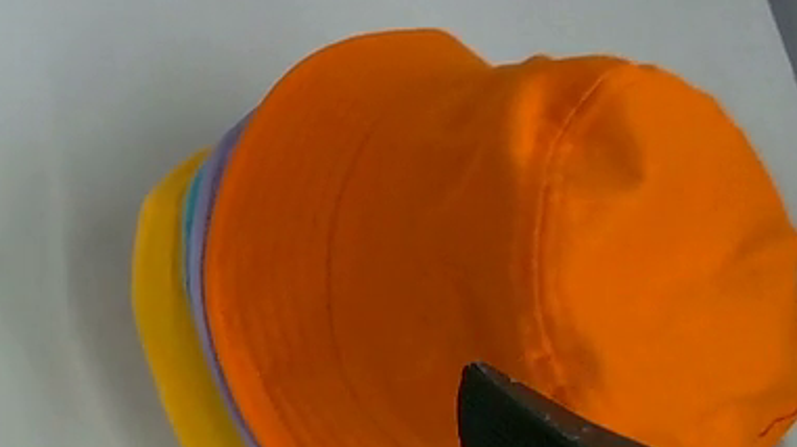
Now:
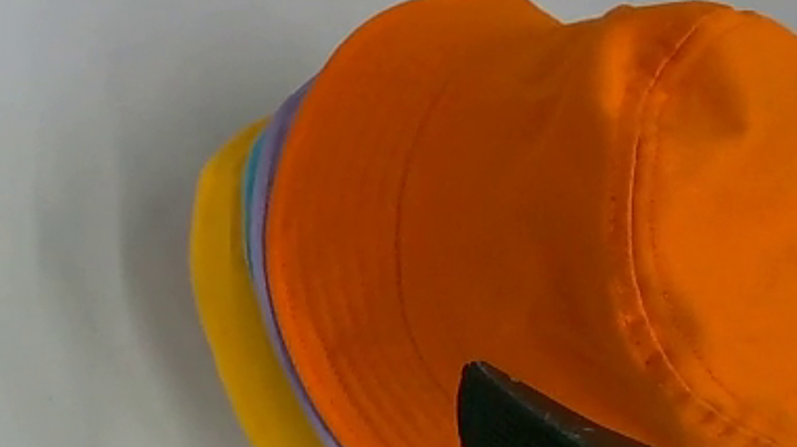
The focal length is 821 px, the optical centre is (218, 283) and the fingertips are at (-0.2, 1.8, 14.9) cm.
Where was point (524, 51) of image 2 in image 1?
[446, 96]
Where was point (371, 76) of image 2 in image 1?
[304, 116]
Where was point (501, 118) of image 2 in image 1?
[423, 161]
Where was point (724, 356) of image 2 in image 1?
[623, 389]
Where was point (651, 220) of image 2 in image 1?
[556, 264]
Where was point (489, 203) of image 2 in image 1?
[412, 243]
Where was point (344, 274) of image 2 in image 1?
[278, 306]
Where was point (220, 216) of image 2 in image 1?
[161, 245]
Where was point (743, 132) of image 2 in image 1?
[640, 182]
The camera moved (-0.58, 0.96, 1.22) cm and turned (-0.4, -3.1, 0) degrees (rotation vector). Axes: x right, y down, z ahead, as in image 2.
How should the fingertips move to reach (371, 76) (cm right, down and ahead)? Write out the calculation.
Same point in image 1: (304, 116)
Lens distortion: small
With the camera's turn undone = (304, 116) rotated by (0.4, 3.1, 0) degrees = (349, 109)
Shift in y = 109 − 76 = 33 px
Pixels from centre = 109 − 283 = -174 px
Depth = (focal length × move down − pixels from centre × move ahead) / shift = (821 × 0.96 − (-174) × 1.22) / 33 = (788.16 − (-212.28)) / 33 = 1000.44 / 33 = 30.3 cm
Right of the camera = (x − centre x) × depth / focal length = (371 − 218) × 30.3 / 821 = 5.6 cm
Down from the camera = (y − centre y) × depth / focal length = (76 − 283) × 30.3 / 821 = -7.6 cm
Offset = (right, down, depth) − fingertips = (5.6, -7.6, 30.3) − (-0.2, 1.8, 14.9) = (5.8, -9.4, 15.4) cm
Between the fingers? no
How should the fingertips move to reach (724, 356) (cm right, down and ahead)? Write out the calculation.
Same point in image 1: (623, 389)
Lens distortion: small
With the camera's turn undone = (623, 389) rotated by (0.4, 3.1, 0) degrees = (679, 386)
Shift in x = 679 − 724 = -45 px
Pixels from centre = 679 − 218 = 461 px
Depth = (focal length × move right − pixels from centre × move ahead) / shift = (821 × (-0.58) − 461 × 1.22) / (-45) = (-476.18 − 562.42) / (-45) = -1038.6 / (-45) = 23.1 cm
Right of the camera ≈ 14.5 cm
Down from the camera ≈ 2.1 cm
Offset = (right, down, depth) − fingertips = (14.5, 2.1, 23.1) − (-0.2, 1.8, 14.9) = (14.7, 0.3, 8.2) cm
Between the fingers? no
